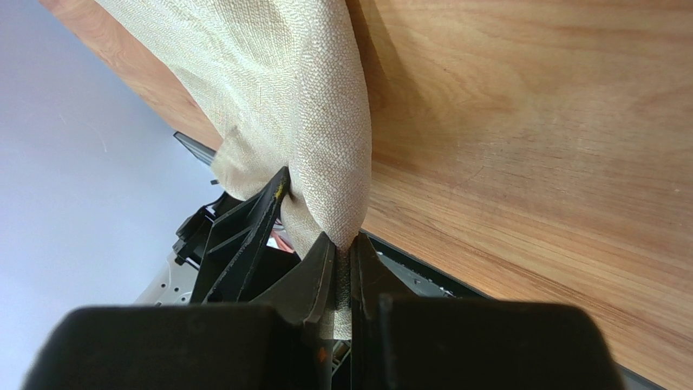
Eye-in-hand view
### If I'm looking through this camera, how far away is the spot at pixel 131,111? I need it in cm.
68.4 cm

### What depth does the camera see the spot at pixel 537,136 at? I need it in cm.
9.7 cm

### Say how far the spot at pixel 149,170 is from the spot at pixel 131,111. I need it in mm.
127 mm

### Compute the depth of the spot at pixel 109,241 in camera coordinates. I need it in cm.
73.2 cm

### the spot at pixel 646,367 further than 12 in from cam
No

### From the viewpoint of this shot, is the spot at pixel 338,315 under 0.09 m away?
No

